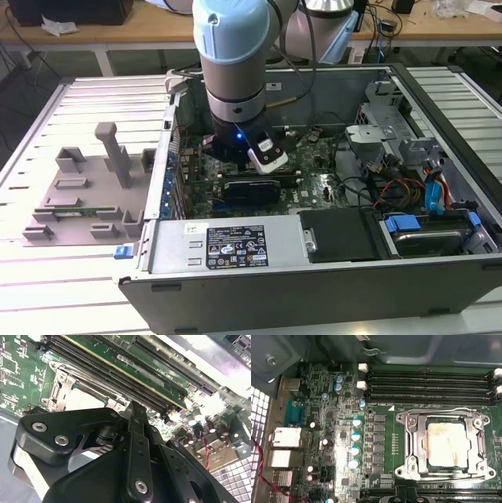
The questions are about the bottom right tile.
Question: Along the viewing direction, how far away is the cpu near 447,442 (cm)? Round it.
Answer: approximately 19 centimetres

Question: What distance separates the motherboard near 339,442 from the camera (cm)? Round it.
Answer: approximately 19 centimetres

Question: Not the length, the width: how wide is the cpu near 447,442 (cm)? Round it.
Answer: approximately 5 centimetres

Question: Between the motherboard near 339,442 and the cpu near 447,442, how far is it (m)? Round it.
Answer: approximately 0.11 metres

